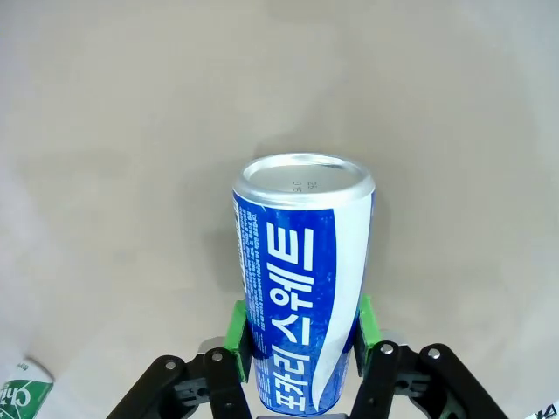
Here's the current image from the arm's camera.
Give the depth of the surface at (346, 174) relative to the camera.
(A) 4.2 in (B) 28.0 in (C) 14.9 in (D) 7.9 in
A
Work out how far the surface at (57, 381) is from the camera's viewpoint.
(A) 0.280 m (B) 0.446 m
A
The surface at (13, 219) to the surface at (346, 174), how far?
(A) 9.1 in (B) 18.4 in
A
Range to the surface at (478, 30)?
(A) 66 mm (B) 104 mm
B
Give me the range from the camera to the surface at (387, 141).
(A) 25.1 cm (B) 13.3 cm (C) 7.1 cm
B
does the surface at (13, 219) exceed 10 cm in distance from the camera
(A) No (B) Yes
B
